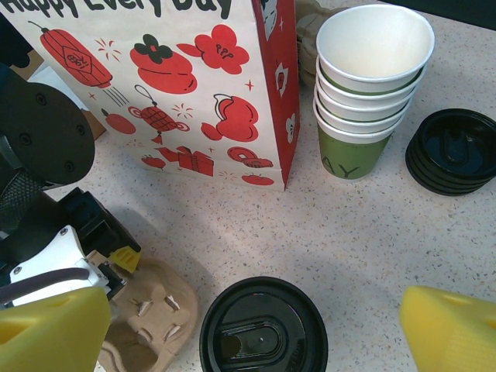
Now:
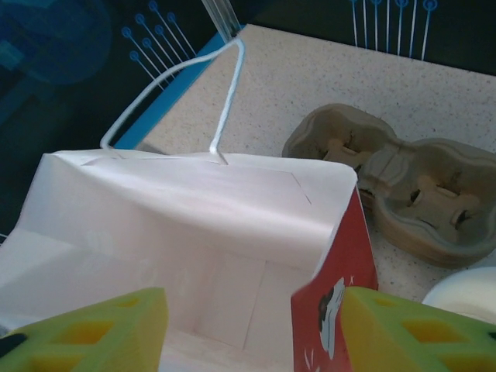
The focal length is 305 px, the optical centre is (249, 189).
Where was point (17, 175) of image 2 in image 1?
out of view
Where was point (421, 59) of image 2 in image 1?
out of view
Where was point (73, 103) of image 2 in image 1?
out of view
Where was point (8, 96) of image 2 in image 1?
out of view
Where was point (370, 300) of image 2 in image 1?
on the gripper
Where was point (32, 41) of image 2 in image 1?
out of view
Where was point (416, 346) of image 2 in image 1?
on the gripper
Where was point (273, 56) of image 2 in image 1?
out of view
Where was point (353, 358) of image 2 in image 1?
on the gripper
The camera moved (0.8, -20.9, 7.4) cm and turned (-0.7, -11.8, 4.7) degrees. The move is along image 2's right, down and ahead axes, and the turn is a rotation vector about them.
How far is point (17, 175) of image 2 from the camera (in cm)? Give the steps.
In image 1: out of view, so can't triangulate
Depth by eye ~ 54.9 cm
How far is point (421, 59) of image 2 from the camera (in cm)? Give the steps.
In image 1: out of view, so can't triangulate
Depth by eye ~ 44.4 cm
